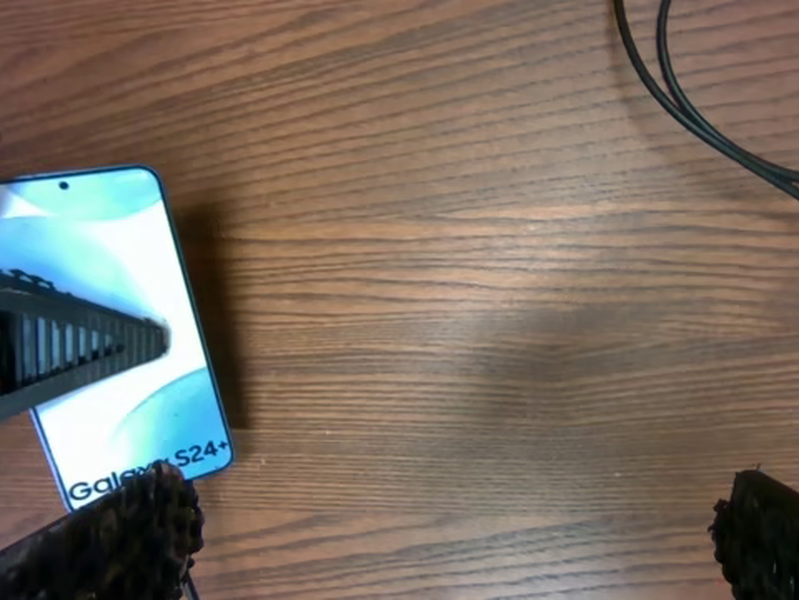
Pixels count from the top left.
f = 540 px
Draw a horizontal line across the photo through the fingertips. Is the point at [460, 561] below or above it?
Below.

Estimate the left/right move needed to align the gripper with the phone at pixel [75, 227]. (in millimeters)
173 mm left.

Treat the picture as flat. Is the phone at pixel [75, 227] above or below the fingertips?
Above.

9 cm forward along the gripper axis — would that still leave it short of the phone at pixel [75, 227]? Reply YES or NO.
YES.

